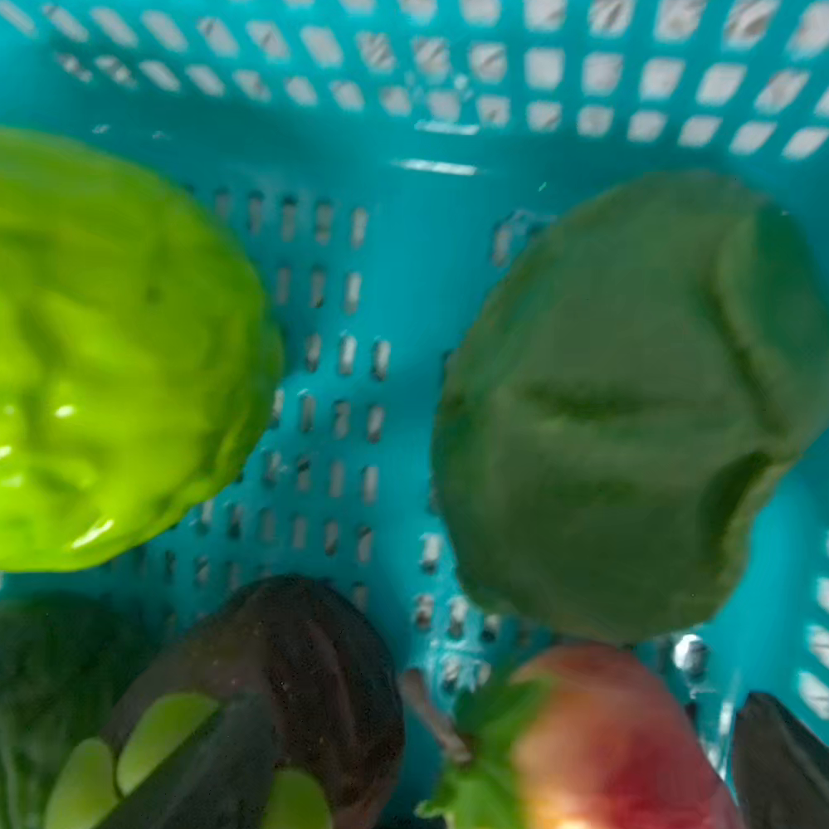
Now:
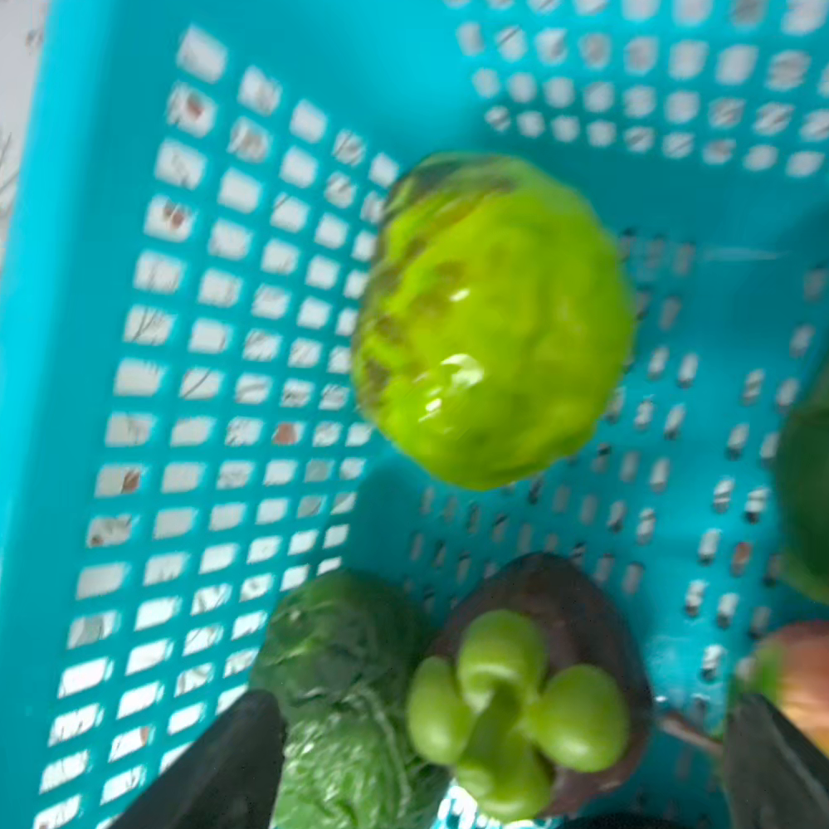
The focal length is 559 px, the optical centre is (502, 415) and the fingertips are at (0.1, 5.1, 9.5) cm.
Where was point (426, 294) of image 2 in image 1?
out of view
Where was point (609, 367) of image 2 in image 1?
[202, 402]
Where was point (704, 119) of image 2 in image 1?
[307, 56]
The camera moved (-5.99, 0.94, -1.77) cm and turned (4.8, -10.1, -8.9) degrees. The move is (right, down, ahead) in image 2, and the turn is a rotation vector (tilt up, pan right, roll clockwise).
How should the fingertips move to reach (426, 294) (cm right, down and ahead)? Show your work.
In image 1: out of view, so can't triangulate
Depth by eye ≈ 11.5 cm
Right of the camera ≈ -1.6 cm
Down from the camera ≈ -2.3 cm
From the fingertips = (right, down, depth) - fingertips = (-1.6, -2.3, 11.5) - (0.1, 5.1, 9.5) = (-1.7, -7.4, 2.0) cm
Would the fingertips close on that exact spot? no
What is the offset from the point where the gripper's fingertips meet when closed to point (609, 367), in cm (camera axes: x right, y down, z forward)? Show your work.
In image 1: (202, 402)
Lens distortion: small
Corrected for the turn = (202, 402) rotated by (-4.8, 10.1, 8.9) degrees = (321, 412)
Disparity in x = 321 - 609 = -288 px
Pixels from centre = 321 - 502 = -181 px
Depth = (focal length × move right - pixels from centre × move ahead) / disparity = (559 × (-5.99) - (-181) × (-1.77)) / (-288) = (-3348.41 - 320.37) / (-288) = -3668.78 / (-288) = 12.7 cm
Right of the camera = (x - centre x) × depth / focal length = (609 - 502) × 12.7 / 559 = 2.4 cm
Down from the camera = (y - centre y) × depth / focal length = (367 - 415) × 12.7 / 559 = -1.1 cm
From the fingertips = (right, down, depth) - fingertips = (2.4, -1.1, 12.7) - (0.1, 5.1, 9.5) = (2.3, -6.2, 3.2) cm
Would the fingertips close on that exact spot? no
